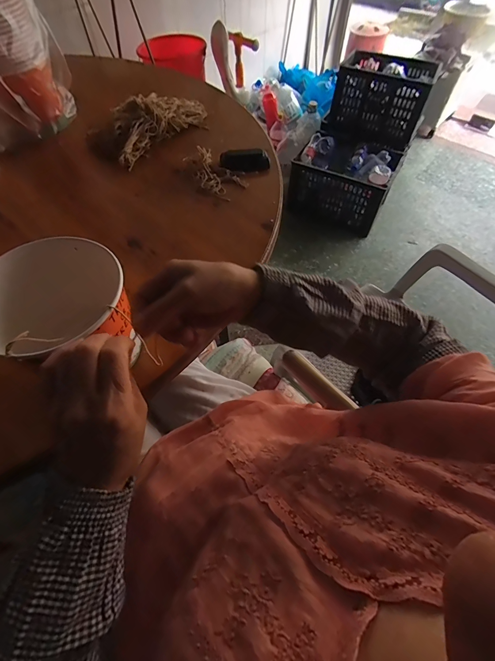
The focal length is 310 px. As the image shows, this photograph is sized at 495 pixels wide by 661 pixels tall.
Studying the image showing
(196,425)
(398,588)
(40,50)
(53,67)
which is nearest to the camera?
(398,588)

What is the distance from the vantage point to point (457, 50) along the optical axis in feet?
5.820

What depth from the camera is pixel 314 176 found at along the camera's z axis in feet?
4.966

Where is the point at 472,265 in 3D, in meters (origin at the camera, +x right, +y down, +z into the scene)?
(0.532, -0.153, 0.730)

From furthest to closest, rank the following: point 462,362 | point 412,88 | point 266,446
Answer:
1. point 412,88
2. point 266,446
3. point 462,362

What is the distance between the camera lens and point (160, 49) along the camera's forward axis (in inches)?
50.72

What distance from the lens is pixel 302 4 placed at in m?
1.970

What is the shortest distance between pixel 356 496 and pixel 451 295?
1529 millimetres

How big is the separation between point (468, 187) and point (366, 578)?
2.302 m

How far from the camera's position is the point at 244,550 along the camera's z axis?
9.50 inches

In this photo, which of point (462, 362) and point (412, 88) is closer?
point (462, 362)

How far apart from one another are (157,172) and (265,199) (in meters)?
0.249

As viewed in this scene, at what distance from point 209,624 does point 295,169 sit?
5.584ft

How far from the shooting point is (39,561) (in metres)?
0.209

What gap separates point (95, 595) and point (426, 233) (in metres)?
1.912

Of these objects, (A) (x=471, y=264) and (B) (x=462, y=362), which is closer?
(B) (x=462, y=362)

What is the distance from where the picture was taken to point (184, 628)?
8.34 inches

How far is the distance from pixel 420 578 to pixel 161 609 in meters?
0.216

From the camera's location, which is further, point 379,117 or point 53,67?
point 379,117

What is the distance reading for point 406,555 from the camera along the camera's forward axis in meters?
0.192

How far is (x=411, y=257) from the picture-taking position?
1.566 meters

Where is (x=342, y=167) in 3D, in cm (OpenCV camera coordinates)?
(49.2, -84.8, 160.6)

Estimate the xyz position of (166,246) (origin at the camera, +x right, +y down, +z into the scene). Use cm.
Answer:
(-14.4, -15.0, 55.4)
